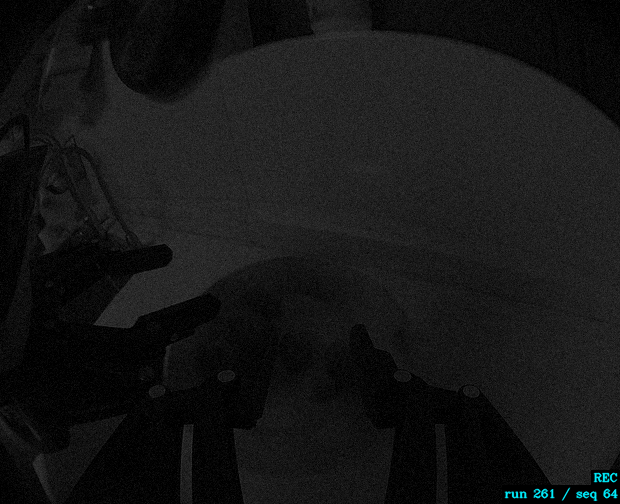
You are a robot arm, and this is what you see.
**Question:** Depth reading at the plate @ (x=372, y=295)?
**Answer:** 21.9 cm

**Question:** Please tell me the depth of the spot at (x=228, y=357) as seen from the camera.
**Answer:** 19.7 cm

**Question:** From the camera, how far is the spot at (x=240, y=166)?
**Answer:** 25.8 cm

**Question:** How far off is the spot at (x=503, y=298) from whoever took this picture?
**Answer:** 21.3 cm

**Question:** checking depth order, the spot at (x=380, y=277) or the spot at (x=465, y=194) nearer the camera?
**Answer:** the spot at (x=465, y=194)

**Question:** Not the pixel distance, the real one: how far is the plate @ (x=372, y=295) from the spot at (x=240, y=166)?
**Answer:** 20.8 cm

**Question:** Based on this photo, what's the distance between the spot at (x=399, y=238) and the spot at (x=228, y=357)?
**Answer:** 20.5 cm

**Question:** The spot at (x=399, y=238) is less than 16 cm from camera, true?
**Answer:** no

